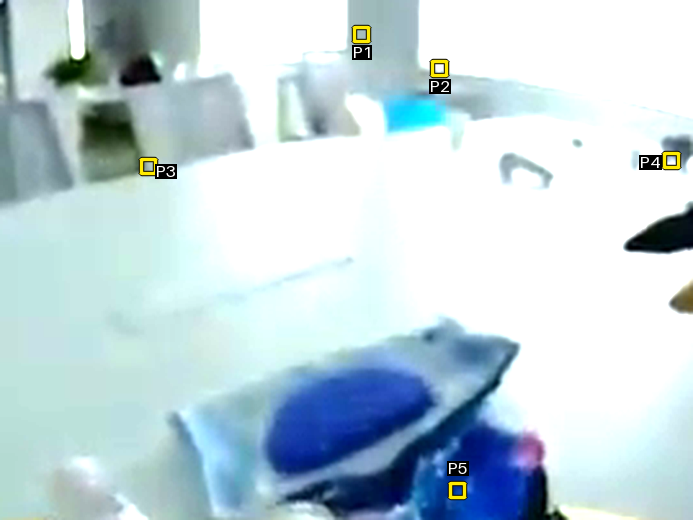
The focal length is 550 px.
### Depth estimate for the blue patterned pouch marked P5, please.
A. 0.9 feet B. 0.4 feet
A

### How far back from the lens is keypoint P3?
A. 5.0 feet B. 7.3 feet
A

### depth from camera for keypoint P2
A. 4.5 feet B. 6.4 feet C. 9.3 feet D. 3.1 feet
C

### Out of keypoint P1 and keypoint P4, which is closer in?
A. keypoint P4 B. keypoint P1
A

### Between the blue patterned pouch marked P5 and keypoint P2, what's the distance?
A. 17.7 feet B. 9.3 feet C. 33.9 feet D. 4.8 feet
B

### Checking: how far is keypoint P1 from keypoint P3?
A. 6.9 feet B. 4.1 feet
A

